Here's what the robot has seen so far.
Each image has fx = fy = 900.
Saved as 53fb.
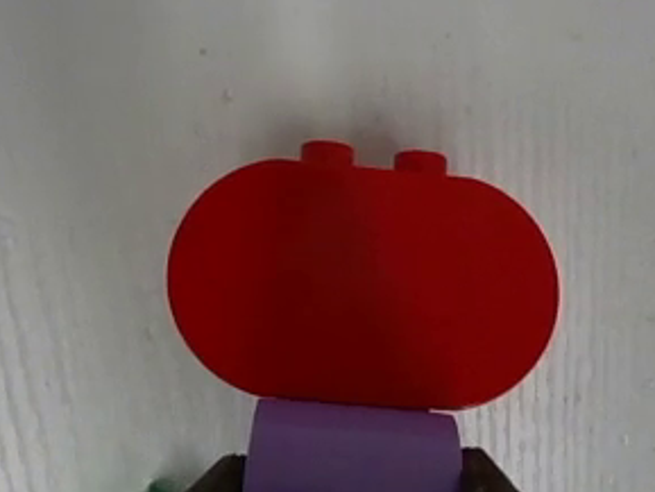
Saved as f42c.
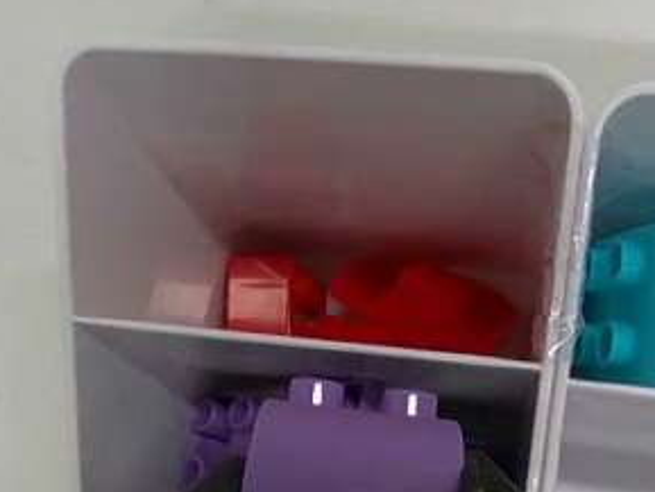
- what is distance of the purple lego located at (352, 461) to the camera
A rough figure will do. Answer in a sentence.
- The distance between the camera and the purple lego located at (352, 461) comes out to 13cm.
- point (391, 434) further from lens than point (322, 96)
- no
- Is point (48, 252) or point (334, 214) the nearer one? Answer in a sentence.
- Of point (48, 252) and point (334, 214), the lower depth value goes to point (334, 214).
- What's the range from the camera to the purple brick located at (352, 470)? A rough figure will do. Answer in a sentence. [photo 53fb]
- The purple brick located at (352, 470) has a depth from the camera of 13cm.
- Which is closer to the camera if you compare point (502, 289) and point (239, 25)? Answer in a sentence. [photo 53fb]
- From the camera's viewpoint, the closer of point (502, 289) and point (239, 25) is point (502, 289).
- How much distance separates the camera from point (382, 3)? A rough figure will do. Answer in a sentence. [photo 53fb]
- The distance between the camera and point (382, 3) comes out to 17cm.
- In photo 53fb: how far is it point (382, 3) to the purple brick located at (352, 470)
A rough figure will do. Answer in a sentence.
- Measured point to point, point (382, 3) and the purple brick located at (352, 470) are 9cm apart.
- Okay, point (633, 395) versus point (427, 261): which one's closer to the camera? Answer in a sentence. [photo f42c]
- Of the two, point (633, 395) and point (427, 261), the one nearest the camera is point (633, 395).
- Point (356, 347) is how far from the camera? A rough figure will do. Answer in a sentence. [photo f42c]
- Point (356, 347) lies at roughly 17cm from the camera.
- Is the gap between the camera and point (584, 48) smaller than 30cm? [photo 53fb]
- yes
